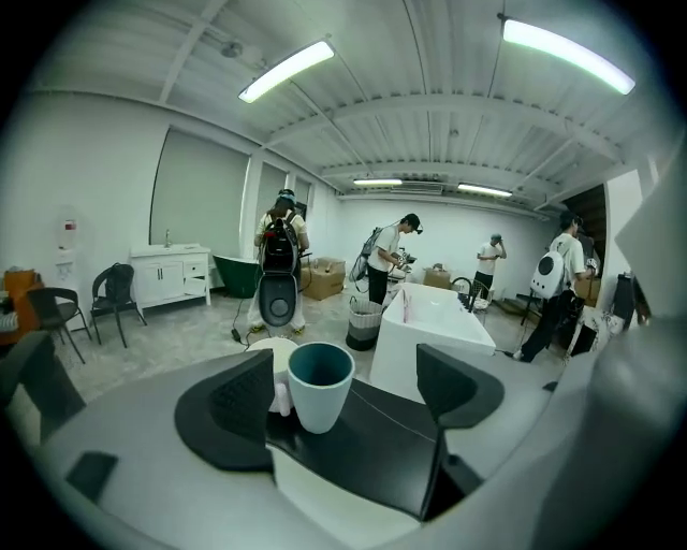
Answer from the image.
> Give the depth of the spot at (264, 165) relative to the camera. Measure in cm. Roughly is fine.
278 cm.
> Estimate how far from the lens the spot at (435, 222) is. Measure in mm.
4139 mm.
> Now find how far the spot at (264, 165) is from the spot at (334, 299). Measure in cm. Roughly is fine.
306 cm.
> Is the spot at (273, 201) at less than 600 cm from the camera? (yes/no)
Yes.
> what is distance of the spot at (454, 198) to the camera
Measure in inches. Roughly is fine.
140 in.
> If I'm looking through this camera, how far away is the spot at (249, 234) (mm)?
2785 mm.
